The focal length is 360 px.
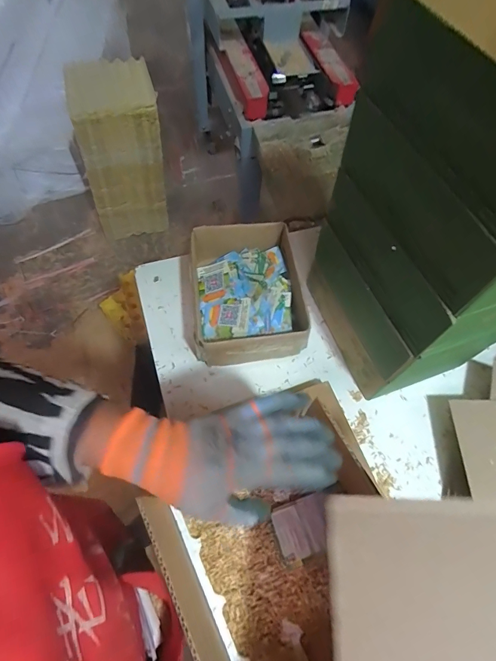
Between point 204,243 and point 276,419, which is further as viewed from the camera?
point 204,243

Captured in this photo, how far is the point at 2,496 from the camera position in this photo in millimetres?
213

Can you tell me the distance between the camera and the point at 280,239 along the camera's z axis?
2.252 feet

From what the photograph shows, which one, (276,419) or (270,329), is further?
(270,329)

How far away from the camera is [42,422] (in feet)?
0.942

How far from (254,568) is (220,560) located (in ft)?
0.123

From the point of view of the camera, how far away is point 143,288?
2.305 ft

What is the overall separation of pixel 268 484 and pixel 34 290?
1.784 m

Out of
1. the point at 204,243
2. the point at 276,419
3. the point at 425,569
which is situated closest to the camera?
the point at 425,569

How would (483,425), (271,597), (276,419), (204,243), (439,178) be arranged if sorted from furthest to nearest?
(204,243) → (483,425) → (439,178) → (271,597) → (276,419)

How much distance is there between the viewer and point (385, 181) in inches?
17.20

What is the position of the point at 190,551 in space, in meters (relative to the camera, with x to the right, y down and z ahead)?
(-0.063, 0.244, 0.401)

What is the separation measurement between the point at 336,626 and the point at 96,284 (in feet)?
5.466

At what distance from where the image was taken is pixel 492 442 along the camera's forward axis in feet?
1.790

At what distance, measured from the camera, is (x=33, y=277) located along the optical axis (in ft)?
5.670

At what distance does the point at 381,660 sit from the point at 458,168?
0.461 metres

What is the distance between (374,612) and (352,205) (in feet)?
1.378

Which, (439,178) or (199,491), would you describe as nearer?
(199,491)

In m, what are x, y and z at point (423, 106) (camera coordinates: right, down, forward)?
(0.179, -0.228, 0.370)

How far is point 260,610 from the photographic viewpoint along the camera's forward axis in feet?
1.228

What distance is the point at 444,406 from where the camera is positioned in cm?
61.2

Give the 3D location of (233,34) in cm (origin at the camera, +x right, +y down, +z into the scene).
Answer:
(-5.4, -113.1, 138.7)

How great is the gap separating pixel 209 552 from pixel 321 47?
1.572 meters
